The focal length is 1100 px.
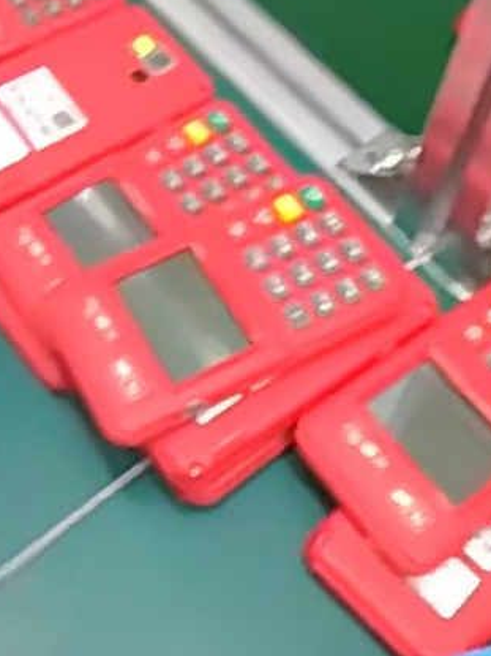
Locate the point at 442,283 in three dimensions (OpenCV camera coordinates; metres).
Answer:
(0.087, -0.020, 0.497)

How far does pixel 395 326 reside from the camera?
44.1 centimetres

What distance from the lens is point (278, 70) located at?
21.35 inches

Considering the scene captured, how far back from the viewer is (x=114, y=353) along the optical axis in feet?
1.339

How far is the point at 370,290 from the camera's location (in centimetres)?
43.4

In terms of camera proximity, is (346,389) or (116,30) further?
(116,30)

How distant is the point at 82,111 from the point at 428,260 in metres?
0.166

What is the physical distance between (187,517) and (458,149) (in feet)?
0.581

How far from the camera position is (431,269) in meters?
0.497

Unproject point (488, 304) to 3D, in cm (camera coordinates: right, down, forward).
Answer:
(9.8, -1.0, 45.8)

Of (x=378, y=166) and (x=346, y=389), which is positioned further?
(x=378, y=166)

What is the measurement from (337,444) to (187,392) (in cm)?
6.0

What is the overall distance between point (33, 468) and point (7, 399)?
0.108 feet

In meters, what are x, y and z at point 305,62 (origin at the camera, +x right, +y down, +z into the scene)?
(0.031, -0.133, 0.546)

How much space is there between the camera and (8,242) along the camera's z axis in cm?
44.8

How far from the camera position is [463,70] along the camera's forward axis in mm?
409

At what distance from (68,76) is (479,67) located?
18.7cm

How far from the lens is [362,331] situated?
17.08 inches

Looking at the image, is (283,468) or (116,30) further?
(116,30)

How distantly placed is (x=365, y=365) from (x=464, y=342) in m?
0.042

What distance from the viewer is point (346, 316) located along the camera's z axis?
1.403 ft
